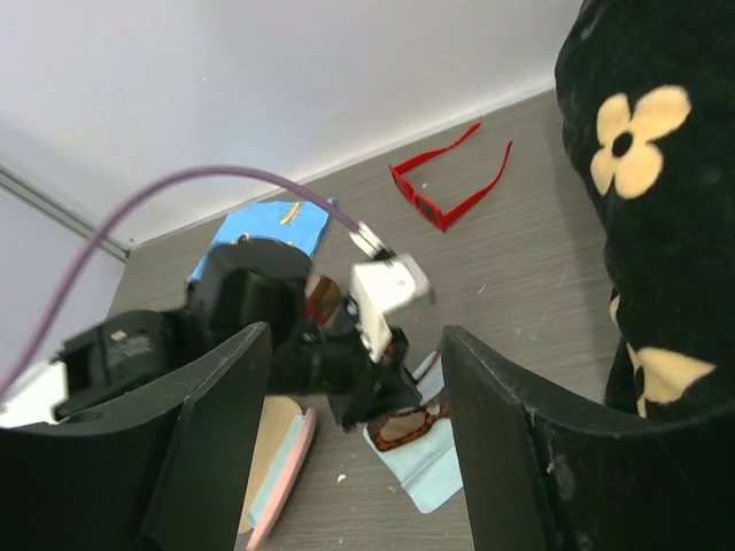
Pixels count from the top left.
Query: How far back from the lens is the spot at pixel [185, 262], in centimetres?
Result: Estimated at 88.4 centimetres.
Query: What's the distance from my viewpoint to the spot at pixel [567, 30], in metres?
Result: 0.617 metres.
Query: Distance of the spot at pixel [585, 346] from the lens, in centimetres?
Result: Around 45.5 centimetres.
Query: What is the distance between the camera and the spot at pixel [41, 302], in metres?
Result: It's 0.876 metres away.
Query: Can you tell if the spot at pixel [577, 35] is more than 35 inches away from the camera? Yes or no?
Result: no
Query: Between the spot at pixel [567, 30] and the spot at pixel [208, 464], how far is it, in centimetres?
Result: It's about 72.3 centimetres.
